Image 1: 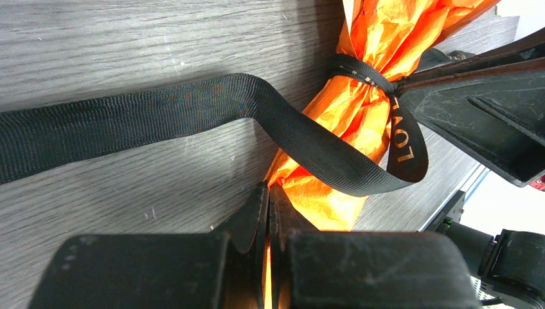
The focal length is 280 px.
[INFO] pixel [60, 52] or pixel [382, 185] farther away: pixel [382, 185]
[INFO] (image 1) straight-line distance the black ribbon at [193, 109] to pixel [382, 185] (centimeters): 8.8
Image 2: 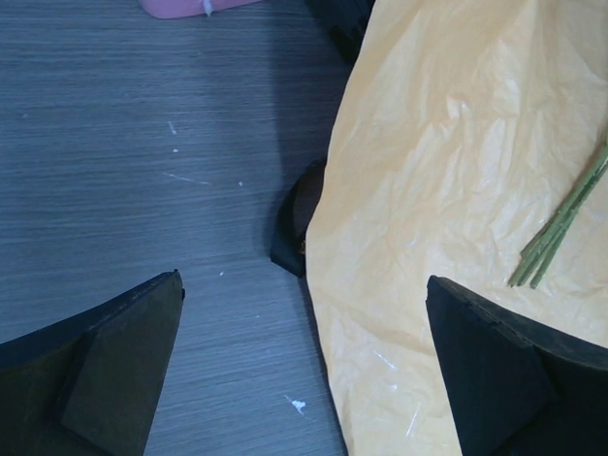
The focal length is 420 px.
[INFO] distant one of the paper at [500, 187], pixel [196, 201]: paper at [500, 187]
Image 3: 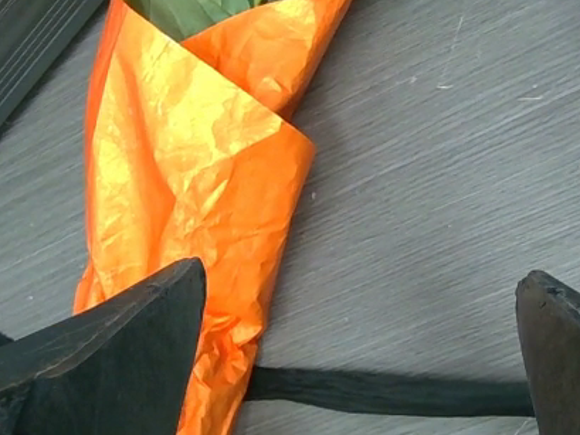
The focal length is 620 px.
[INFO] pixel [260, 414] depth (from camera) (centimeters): 34.4
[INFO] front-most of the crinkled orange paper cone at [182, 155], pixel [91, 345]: pixel [91, 345]
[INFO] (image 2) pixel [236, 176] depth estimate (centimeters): 33.6
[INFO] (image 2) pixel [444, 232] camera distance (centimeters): 37.5
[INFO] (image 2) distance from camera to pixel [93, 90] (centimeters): 31.0
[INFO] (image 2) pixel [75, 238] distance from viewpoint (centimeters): 30.7
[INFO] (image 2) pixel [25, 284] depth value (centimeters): 29.9
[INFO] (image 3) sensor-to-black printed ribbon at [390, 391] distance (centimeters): 31.4
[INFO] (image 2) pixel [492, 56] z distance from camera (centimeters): 34.9
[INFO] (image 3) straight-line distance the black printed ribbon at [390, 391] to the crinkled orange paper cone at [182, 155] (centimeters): 15.8
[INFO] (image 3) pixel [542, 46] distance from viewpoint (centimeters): 31.4
